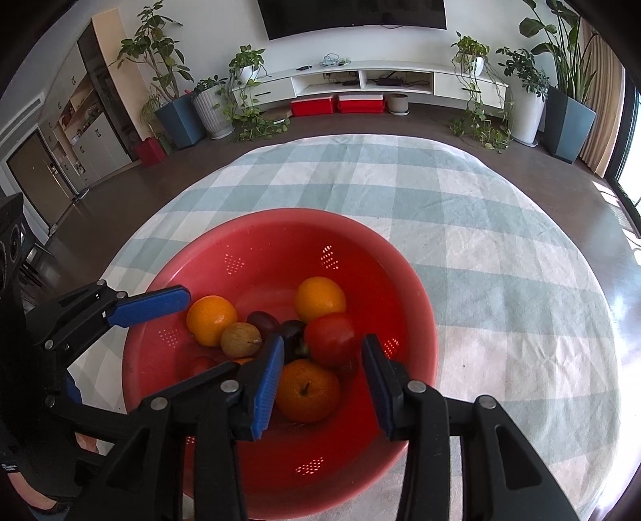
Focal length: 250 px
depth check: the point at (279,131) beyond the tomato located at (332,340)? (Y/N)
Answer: Y.
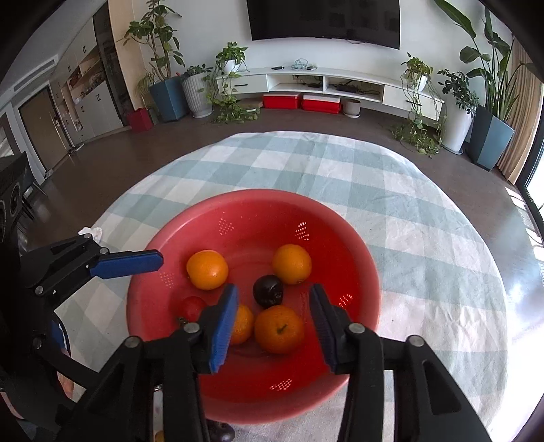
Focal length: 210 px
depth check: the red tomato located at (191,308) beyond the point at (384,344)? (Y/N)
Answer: Y.
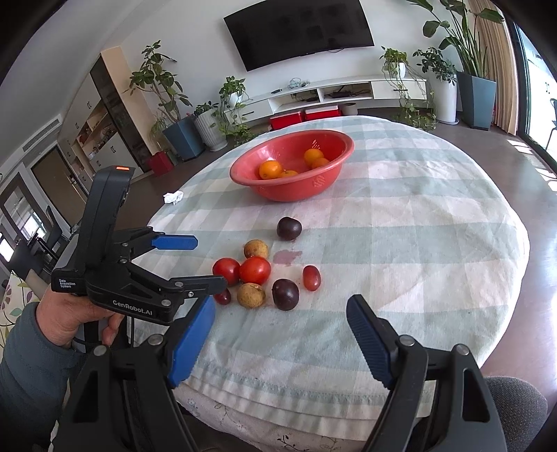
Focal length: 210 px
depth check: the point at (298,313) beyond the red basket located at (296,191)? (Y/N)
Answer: N.
